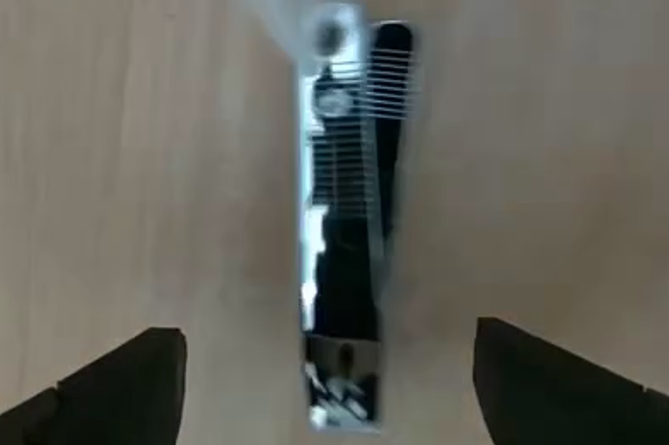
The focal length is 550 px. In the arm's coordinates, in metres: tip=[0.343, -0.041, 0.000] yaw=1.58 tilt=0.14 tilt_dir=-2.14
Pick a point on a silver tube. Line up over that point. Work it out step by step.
Silver tube: at (343, 236)
Spot straight below the gripper: (329, 314)
Gap right in the picture ~ 0.003 m
Gap up in the picture ~ 0.018 m
Picture right, in the arm's axes = (cos(yaw), sin(yaw)) = (cos(1.58), sin(1.58)) = (-0.009, 1.000)
Picture up, in the arm's axes = (-sin(yaw), cos(yaw)) = (-1.000, -0.009)
Move = gap right * picture right + gap up * picture up = 0.003 * (-0.009, 1.000) + 0.018 * (-1.000, -0.009) = (-0.018, 0.003) m
Target = tip + move = (0.343, -0.041) + (-0.018, 0.003) = (0.325, -0.038) m
Distance to move = sqrt((-0.018)**2 + 0.003**2) = 0.018 m
Already lined up (within 0.02 m)? 0.018 < 0.02, so yes
